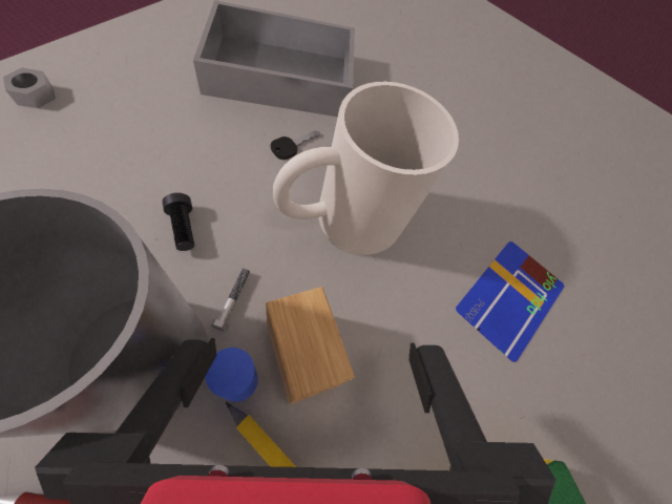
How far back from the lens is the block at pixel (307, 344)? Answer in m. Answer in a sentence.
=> The photo places the block at pixel (307, 344) at a depth of 0.172 m.
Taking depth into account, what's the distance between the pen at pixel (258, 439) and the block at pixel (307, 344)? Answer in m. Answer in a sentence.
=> The block at pixel (307, 344) lies at a distance from the pen at pixel (258, 439) of about 0.063 m.
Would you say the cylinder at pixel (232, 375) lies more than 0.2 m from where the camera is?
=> no
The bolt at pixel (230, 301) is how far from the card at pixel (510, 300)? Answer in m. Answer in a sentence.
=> The direct distance between the card at pixel (510, 300) and the bolt at pixel (230, 301) works out to 0.204 m.
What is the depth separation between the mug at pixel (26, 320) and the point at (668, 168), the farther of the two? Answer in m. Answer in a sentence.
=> The depth of the point at (668, 168) exceeds that of the mug at pixel (26, 320) by 0.206 m.
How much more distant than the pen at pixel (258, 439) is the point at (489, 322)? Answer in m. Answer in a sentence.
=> From the camera, the point at (489, 322) is more distant than the pen at pixel (258, 439) by 0.063 m.
